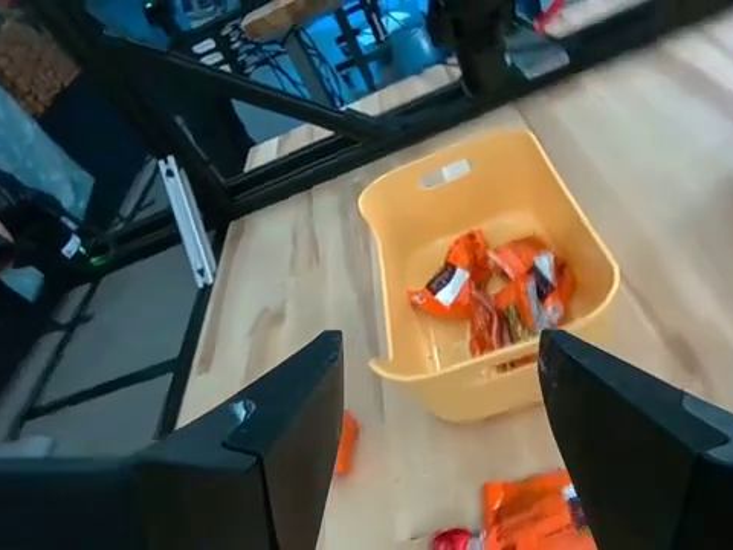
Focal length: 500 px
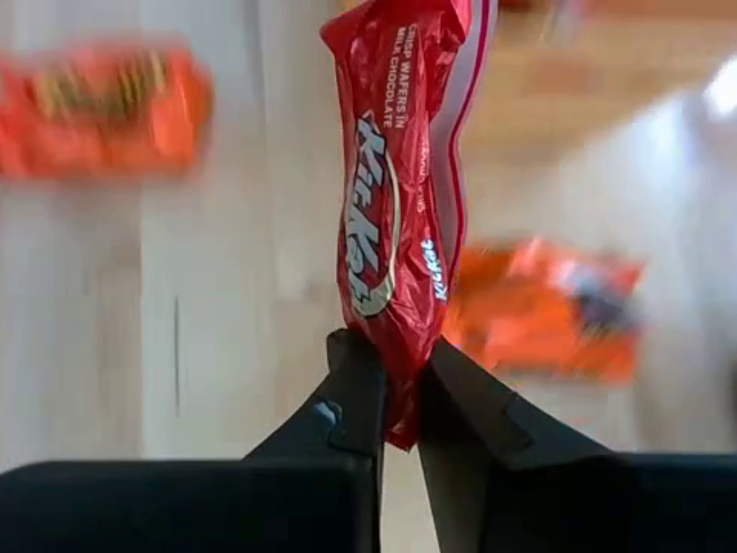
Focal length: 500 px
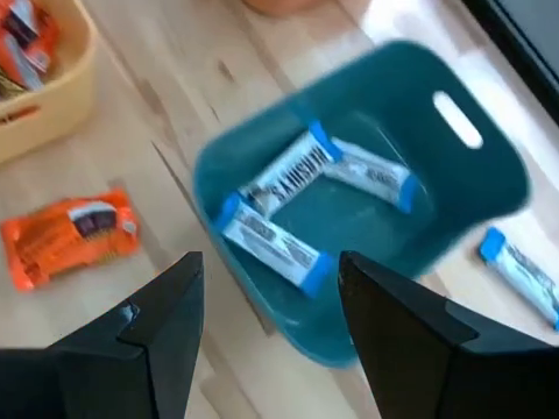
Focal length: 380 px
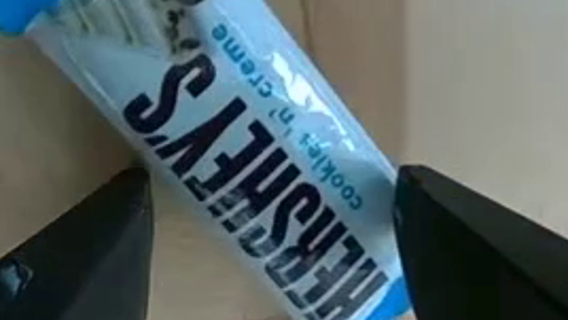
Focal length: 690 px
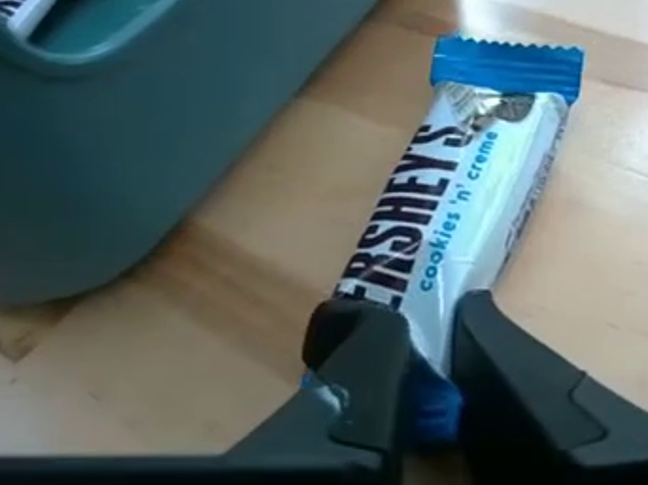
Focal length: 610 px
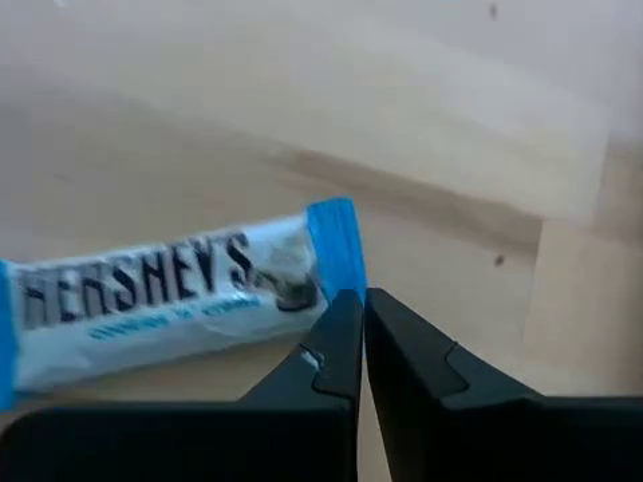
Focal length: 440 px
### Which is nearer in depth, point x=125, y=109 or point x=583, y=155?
Point x=125, y=109.

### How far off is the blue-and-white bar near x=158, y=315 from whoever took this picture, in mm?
100 millimetres.

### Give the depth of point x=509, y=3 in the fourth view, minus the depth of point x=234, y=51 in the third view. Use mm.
-206 millimetres.

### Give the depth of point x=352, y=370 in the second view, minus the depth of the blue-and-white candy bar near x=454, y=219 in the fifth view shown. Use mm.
-24 millimetres.

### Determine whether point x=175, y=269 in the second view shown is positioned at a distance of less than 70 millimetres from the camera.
No.

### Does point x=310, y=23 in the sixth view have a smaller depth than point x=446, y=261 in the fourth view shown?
No.

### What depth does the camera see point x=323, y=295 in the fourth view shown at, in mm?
108 millimetres.

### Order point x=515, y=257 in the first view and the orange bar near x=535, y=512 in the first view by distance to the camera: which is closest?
The orange bar near x=535, y=512 in the first view.

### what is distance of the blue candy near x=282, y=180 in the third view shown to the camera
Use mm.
282 millimetres.

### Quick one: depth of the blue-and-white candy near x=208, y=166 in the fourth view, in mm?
95 millimetres.

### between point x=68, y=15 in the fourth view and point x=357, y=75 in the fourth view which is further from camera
Point x=357, y=75 in the fourth view.

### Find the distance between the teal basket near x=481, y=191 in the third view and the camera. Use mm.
284 millimetres.

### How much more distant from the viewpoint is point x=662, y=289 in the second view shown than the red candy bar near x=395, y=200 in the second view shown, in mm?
123 millimetres.

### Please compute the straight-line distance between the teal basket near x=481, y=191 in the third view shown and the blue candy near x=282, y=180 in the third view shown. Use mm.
143 millimetres.

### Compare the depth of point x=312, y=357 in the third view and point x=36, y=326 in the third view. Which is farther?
Point x=36, y=326 in the third view.

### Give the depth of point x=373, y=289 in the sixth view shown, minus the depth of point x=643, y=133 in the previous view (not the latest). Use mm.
-25 millimetres.

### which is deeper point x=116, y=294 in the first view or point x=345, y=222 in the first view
Point x=116, y=294 in the first view.

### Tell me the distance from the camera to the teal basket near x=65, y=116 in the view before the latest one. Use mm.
91 millimetres.

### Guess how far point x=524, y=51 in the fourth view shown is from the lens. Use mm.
118 millimetres.

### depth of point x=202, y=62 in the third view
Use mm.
310 millimetres.

